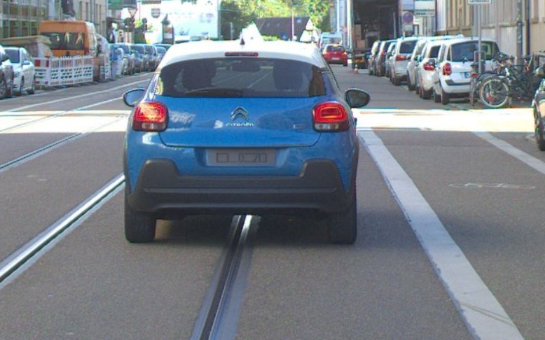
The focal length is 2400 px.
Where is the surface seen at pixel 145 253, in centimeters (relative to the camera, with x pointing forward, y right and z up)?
(1647, -87, -57)

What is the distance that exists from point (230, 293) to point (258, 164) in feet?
8.06

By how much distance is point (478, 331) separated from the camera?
1249 centimetres

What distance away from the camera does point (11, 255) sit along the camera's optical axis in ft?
54.4

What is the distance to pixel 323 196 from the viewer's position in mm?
16516

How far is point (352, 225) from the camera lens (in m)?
16.9

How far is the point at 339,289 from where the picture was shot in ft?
47.4

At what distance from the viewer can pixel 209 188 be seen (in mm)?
16443

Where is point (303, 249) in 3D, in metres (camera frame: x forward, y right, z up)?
(17.04, 0.22, -0.56)

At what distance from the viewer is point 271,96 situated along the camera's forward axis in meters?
16.5

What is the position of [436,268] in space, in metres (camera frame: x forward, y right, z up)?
(15.72, 1.07, -0.64)

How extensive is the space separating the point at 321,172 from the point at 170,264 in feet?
4.35

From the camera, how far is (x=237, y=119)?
16521mm

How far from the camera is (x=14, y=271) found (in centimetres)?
1548
